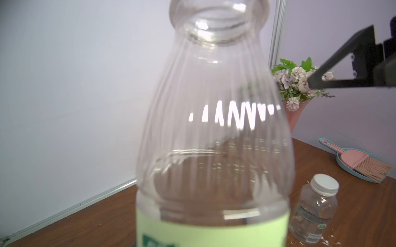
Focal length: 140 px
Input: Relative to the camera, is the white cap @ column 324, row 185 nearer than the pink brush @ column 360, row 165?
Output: Yes.
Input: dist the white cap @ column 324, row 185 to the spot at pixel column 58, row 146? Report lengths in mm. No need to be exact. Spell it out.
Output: Six hundred sixty-one millimetres.
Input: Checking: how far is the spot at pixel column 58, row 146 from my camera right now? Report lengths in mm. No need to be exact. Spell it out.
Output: Three hundred ninety-eight millimetres.
